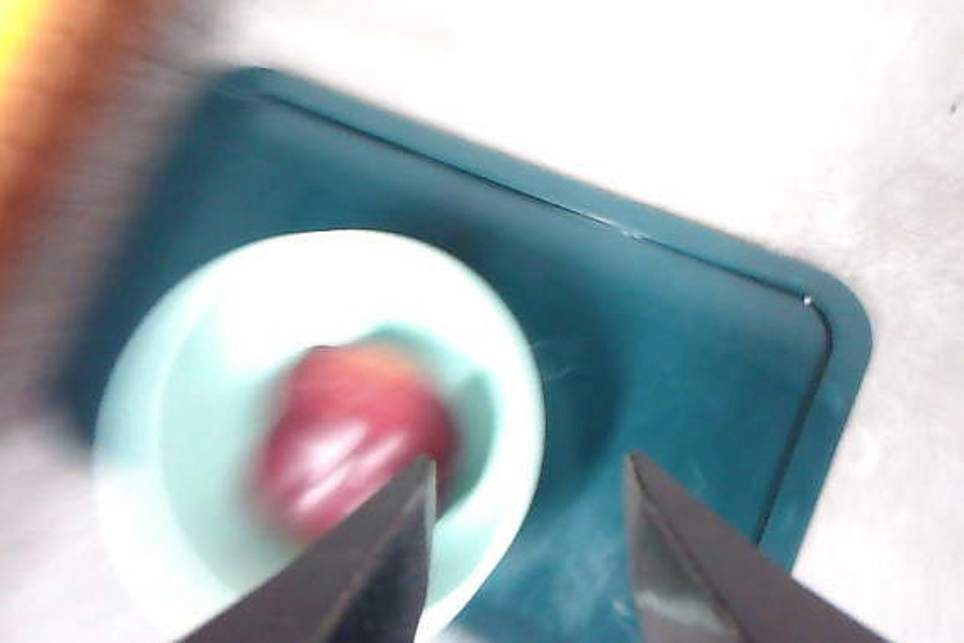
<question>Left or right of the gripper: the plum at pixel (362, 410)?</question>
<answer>left</answer>
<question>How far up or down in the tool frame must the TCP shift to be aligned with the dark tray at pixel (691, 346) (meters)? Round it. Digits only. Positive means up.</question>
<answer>-0.04</answer>
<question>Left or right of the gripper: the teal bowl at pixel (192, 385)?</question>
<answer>left</answer>
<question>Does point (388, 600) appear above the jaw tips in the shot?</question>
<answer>no</answer>
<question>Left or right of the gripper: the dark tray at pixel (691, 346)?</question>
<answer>right</answer>
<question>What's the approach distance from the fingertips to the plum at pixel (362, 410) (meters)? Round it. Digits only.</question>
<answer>0.10</answer>
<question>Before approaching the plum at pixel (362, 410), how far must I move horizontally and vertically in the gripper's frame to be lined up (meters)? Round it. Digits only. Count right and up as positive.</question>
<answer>-0.05, -0.04</answer>
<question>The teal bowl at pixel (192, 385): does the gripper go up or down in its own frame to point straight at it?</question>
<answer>down</answer>
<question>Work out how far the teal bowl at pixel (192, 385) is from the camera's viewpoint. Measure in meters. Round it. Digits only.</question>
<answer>0.24</answer>
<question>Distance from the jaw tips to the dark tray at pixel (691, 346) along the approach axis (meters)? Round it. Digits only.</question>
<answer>0.13</answer>
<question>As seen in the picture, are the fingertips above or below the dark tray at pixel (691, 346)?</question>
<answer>below</answer>
